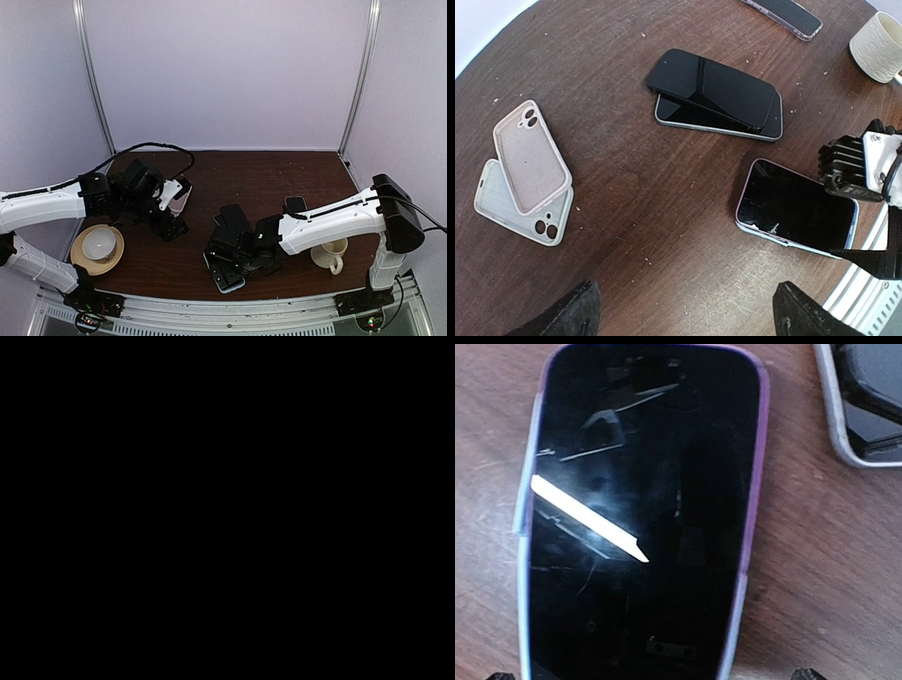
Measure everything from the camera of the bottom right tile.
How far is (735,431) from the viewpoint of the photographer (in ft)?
0.311

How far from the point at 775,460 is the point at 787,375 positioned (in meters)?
0.034

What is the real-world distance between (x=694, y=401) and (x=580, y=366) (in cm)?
3.8

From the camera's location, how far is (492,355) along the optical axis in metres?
0.114

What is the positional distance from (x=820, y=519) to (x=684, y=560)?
0.056 metres

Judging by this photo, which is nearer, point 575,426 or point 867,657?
point 575,426

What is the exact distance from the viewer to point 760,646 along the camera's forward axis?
0.394 ft

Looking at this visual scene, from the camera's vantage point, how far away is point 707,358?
93 millimetres

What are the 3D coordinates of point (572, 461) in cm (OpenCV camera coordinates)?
(-3.3, -1.6, 9.9)

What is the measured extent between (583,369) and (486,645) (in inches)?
4.67

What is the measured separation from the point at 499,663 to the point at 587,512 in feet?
0.275

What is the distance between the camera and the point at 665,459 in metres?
0.097

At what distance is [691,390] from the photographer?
95mm

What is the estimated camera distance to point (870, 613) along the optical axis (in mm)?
120

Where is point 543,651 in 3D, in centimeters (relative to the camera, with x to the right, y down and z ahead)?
(-4.9, 5.1, 10.7)

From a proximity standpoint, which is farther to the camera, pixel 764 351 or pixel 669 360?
pixel 764 351

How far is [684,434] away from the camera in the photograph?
0.096 meters

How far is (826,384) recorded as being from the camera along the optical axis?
10.9 centimetres

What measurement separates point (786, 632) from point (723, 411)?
3.33 inches

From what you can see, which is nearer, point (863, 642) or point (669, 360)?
point (669, 360)

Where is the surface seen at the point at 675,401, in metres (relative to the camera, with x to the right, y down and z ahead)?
(0.000, -0.033, 0.095)
